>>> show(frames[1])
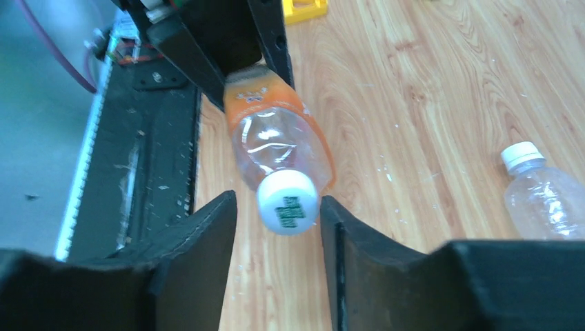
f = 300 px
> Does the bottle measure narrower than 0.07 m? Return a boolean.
true
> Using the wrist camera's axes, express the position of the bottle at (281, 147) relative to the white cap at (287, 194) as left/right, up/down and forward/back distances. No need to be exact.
left: 0.00 m; up: 0.02 m; forward: 0.03 m
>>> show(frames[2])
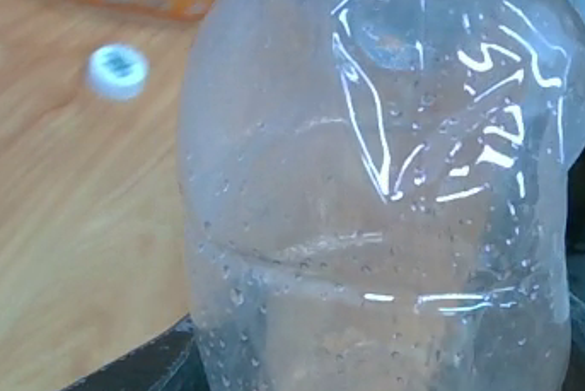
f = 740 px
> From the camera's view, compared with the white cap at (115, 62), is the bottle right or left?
right
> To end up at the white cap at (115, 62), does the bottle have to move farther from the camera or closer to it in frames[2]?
farther
